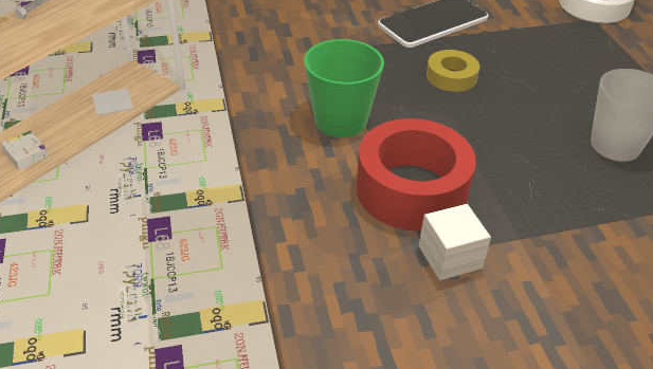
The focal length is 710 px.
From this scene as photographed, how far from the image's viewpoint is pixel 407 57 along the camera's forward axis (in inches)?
35.48

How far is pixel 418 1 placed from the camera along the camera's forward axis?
1.01 m

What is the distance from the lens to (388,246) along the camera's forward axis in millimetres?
667

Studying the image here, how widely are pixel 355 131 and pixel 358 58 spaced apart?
0.08 meters

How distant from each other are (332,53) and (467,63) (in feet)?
0.60

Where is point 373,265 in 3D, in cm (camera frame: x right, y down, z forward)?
(4.3, 7.5, 64.9)

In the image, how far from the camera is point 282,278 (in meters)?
0.64

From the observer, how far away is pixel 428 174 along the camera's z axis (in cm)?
74.1

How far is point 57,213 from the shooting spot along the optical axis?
1.58 m

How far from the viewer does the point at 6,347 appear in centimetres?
132.9

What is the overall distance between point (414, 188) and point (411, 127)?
91 mm

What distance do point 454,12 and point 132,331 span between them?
849 millimetres

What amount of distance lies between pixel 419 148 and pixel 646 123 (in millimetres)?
231

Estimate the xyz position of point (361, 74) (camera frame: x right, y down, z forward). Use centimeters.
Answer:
(3.9, -12.3, 79.1)

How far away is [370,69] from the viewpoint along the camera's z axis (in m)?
0.78

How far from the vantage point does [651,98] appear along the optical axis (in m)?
0.76

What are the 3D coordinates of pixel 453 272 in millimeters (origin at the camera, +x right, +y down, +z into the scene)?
(114, 79, 636)
